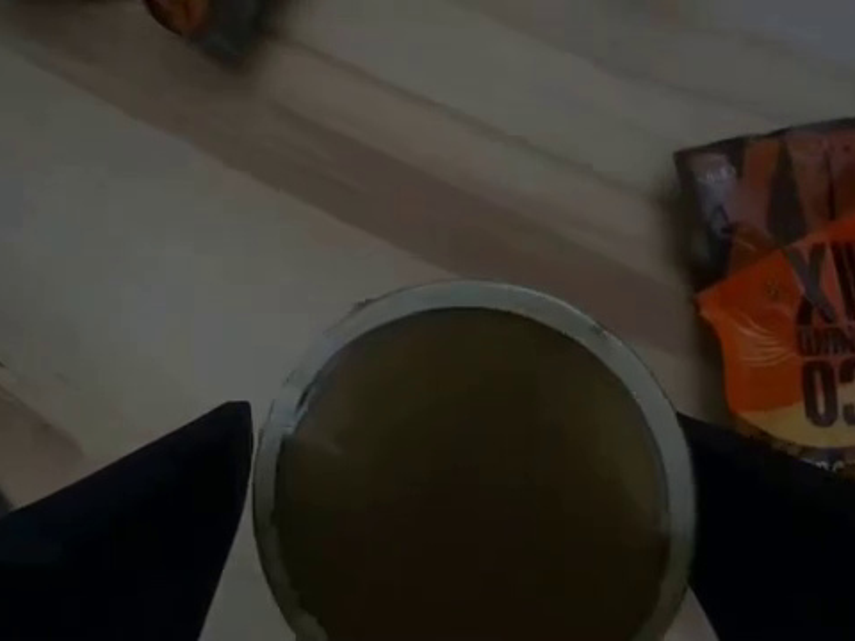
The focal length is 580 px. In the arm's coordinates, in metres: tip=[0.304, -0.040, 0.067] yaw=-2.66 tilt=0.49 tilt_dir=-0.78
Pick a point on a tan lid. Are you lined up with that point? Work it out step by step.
Tan lid: at (474, 453)
Spot straight below the gripper: (454, 423)
Offset right in the picture ~ 0.004 m
Offset up in the picture ~ -0.002 m
Picture right, in the arm's axes = (cos(yaw), sin(yaw)) = (cos(-2.66), sin(-2.66)) = (-0.886, -0.463)
Picture up, in the arm's axes = (-sin(yaw), cos(yaw)) = (0.463, -0.886)
Move = offset right * picture right + offset up * picture up = 0.004 * (-0.886, -0.463) + (-0.002) * (0.463, -0.886) = (-0.004, 0.000) m
Target = tip + move = (0.304, -0.040) + (-0.004, 0.000) = (0.300, -0.040) m
Distance to move = sqrt((-0.004)**2 + 0.000**2) = 0.004 m
Lined up (within 0.02 m)? 0.004 < 0.02, so yes
